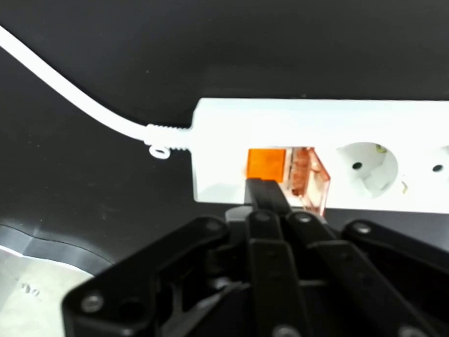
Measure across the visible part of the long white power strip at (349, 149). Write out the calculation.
True span ~ 6.0 cm
Edge pixels: (348, 208), (350, 100)
Apparent span = sqrt((350 - 348)**2 + (208 - 100)**2) = 108 px
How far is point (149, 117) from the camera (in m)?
0.22
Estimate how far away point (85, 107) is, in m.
0.21
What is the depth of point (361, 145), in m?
0.19
